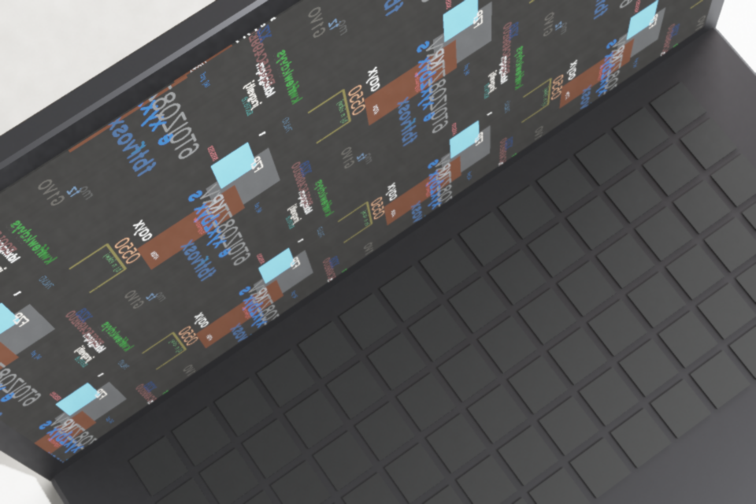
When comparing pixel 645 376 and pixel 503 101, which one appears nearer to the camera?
pixel 503 101

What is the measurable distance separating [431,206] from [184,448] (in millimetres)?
130

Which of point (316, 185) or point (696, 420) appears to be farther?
point (696, 420)

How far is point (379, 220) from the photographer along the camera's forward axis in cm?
45.9

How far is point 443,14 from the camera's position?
1.197 feet

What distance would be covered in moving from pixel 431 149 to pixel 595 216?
0.290ft

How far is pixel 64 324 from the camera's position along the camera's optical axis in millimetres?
374

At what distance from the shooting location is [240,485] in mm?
463

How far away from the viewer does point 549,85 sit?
1.494 feet

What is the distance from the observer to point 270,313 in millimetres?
466

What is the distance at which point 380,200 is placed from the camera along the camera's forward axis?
1.461ft

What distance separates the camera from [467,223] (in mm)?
491

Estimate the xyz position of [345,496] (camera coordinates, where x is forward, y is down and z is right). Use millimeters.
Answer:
(461, 90, -12)

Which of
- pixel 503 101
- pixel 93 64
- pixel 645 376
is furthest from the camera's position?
pixel 93 64

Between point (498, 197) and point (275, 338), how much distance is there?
103 millimetres

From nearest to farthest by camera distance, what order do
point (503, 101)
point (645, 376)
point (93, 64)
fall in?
point (503, 101) → point (645, 376) → point (93, 64)

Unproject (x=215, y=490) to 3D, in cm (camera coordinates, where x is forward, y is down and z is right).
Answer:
(46.2, 8.8, -6.0)

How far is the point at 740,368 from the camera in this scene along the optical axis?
1.552ft

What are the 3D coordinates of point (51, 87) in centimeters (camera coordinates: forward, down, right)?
(52.4, -6.9, -13.6)

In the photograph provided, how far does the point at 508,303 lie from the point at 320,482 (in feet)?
0.32

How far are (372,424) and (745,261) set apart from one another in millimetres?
157

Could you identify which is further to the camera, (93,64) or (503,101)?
(93,64)
